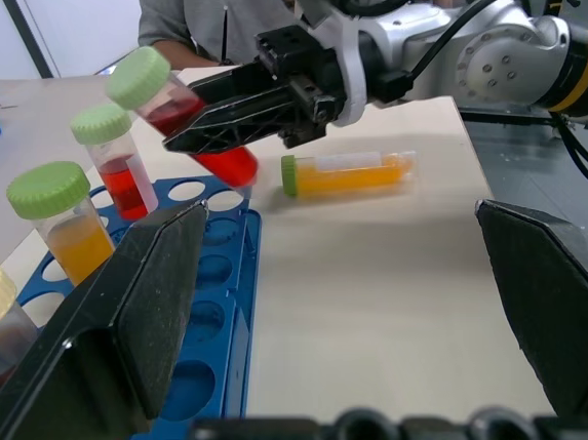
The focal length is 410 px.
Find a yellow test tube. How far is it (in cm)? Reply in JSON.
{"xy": [347, 173], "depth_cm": 35.3}
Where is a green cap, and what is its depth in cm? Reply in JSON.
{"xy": [102, 124], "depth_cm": 24.9}
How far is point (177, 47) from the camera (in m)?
0.954
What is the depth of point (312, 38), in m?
0.251
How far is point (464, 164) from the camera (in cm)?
37.9
